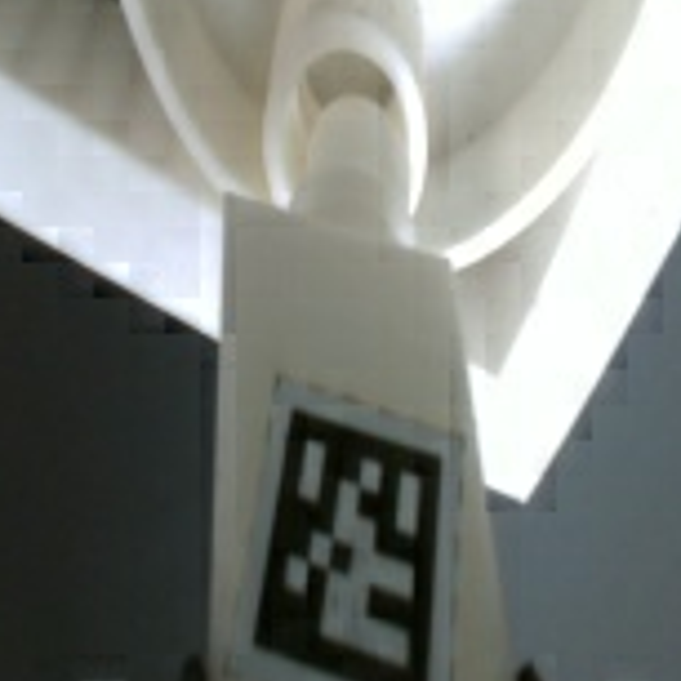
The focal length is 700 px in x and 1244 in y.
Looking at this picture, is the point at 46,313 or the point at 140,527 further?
the point at 140,527

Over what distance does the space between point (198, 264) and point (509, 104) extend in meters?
0.07

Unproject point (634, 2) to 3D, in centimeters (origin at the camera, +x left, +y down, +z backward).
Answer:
(-5.2, -3.4, -12.8)

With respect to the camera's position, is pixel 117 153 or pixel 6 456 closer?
pixel 117 153

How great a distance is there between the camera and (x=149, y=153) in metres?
0.14

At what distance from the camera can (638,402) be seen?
7.99 inches

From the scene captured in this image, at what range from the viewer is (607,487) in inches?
8.54

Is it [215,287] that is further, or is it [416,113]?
[215,287]

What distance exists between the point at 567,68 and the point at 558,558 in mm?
115

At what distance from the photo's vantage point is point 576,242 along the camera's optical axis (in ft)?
0.48

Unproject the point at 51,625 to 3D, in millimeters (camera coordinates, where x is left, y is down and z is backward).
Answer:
(108, 60, -258)

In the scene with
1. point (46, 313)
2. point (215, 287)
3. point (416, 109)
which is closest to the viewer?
point (416, 109)

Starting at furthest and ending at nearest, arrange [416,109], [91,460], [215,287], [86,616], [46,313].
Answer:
[86,616]
[91,460]
[46,313]
[215,287]
[416,109]

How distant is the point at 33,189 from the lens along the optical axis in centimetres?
14.5

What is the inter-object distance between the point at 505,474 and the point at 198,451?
0.10 m

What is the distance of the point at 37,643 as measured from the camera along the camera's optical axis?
26.2cm

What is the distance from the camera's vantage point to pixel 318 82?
0.15 m

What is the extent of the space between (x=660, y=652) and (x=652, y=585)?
22 mm

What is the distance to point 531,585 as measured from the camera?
23.7 centimetres

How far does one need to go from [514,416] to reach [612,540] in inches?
3.16

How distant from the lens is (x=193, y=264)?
15.1cm

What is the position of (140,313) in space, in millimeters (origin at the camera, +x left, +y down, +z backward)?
(57, -4, -198)
